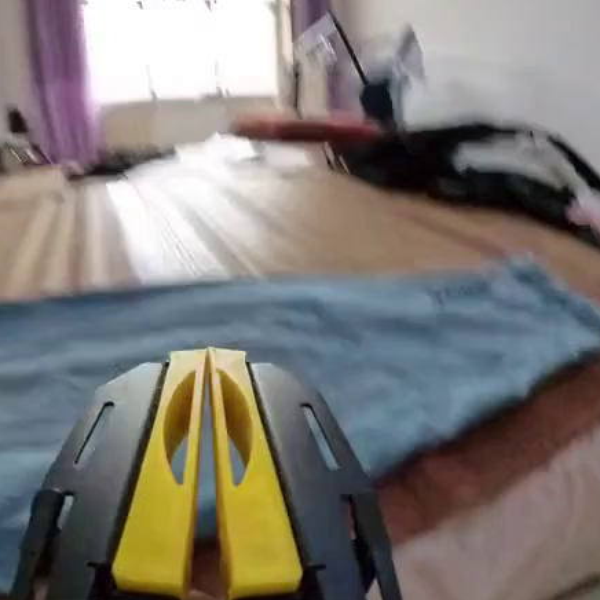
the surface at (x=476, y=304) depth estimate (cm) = 76.4
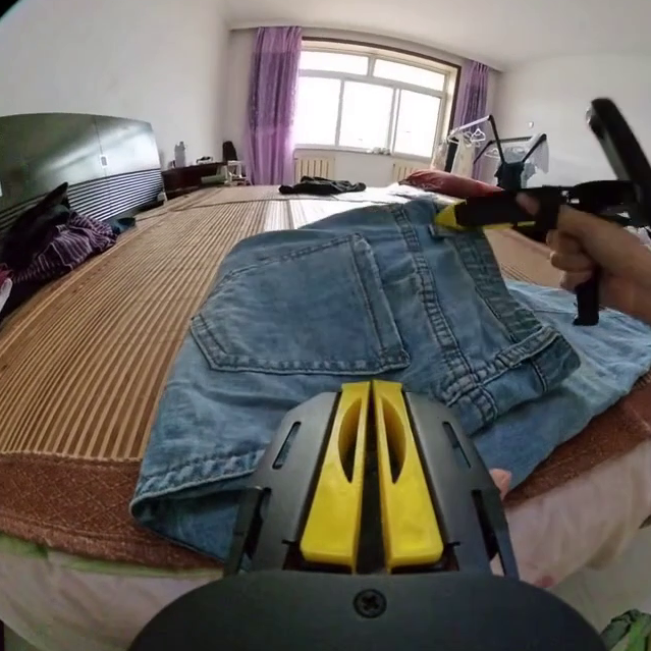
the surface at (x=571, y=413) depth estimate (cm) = 26.5
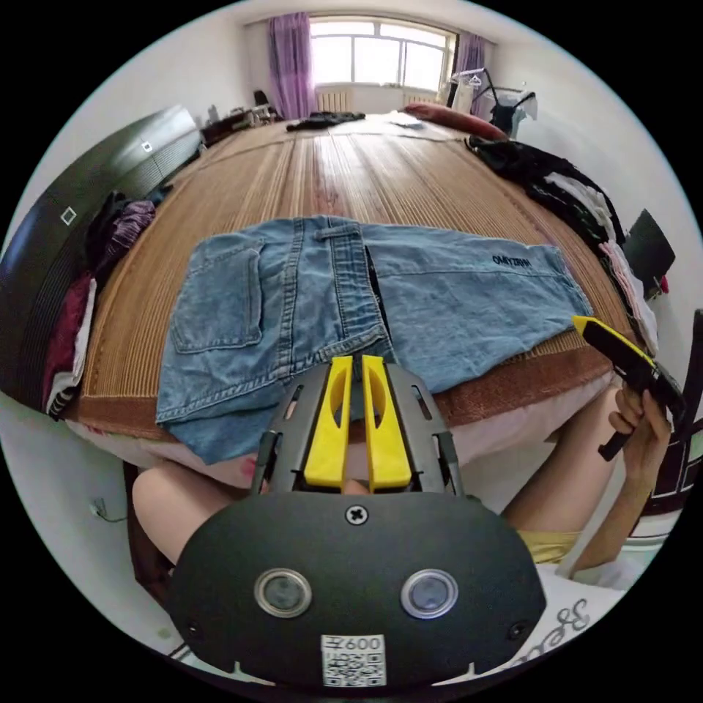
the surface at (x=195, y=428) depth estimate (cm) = 34.6
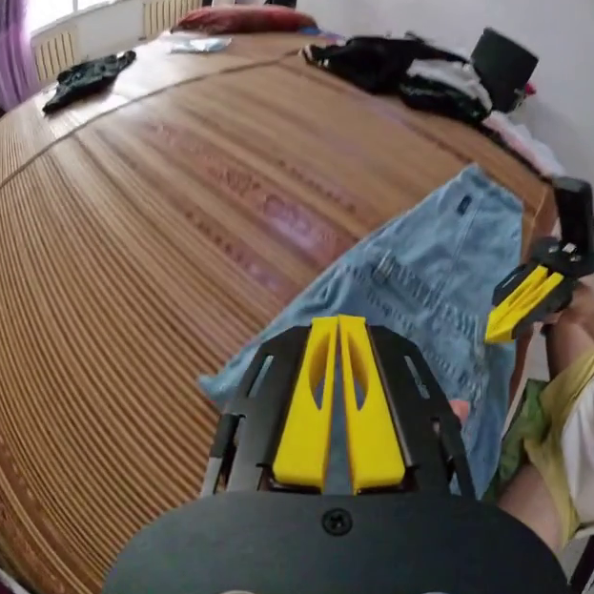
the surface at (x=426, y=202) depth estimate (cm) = 75.6
